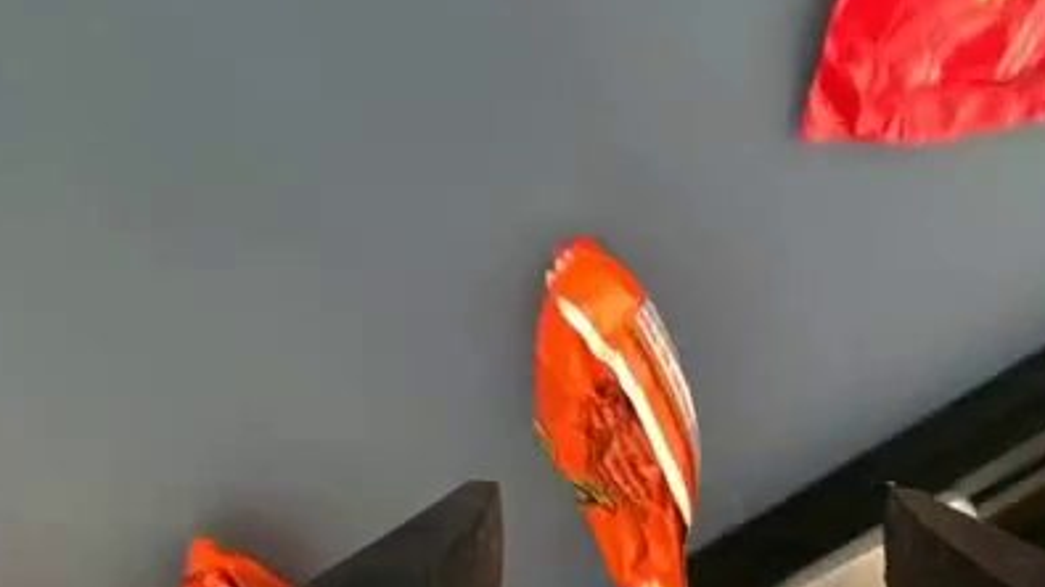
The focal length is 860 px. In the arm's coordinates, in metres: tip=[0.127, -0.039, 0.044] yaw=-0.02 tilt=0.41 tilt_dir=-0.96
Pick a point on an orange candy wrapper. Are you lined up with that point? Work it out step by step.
Orange candy wrapper: pixel (612, 400)
Going straight down, the gripper lands at: (623, 329)
Offset right in the image ≈ -0.004 m
Offset up in the image ≈ -0.011 m
Image right, in the arm's axes = (cos(yaw), sin(yaw)) = (cos(-0.02), sin(-0.02)) = (1.000, -0.020)
Image up, in the arm's axes = (-sin(yaw), cos(yaw)) = (0.020, 1.000)
Move = offset right × image right + offset up × image up = -0.004 × (1.000, -0.020) + (-0.011) × (0.020, 1.000) = (-0.004, -0.011) m
New position = tip + move = (0.127, -0.039) + (-0.004, -0.011) = (0.123, -0.050) m
Distance to move = √((-0.004)² + (-0.011)²) = 0.012 m
Lined up (within 0.02 m)? 0.012 < 0.02, so yes
